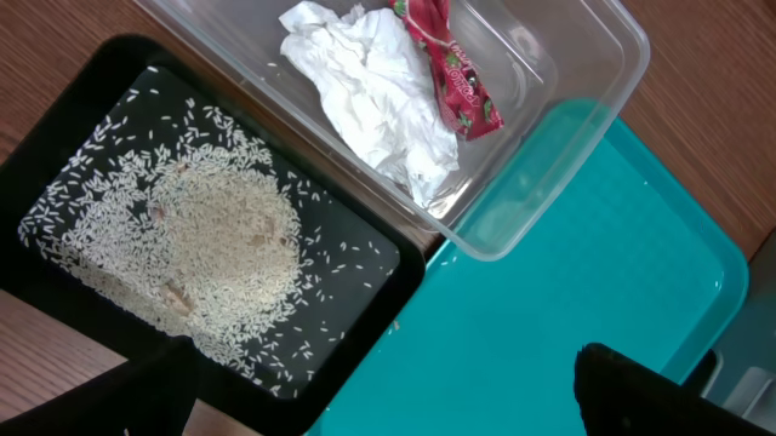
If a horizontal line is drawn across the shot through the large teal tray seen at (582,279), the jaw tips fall below it.
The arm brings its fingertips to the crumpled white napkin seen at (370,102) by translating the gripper 14mm left, 21mm up and 231mm forward.
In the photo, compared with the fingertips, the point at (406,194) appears higher.
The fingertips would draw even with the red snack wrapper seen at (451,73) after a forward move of 228mm.
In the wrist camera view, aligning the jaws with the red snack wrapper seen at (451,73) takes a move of 45mm right and 42mm up.
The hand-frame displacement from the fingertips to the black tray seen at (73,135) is 226mm left, 4mm up and 206mm forward.
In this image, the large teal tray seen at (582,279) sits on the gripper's right.
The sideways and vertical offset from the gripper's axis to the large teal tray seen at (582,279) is 188mm right and 149mm down.
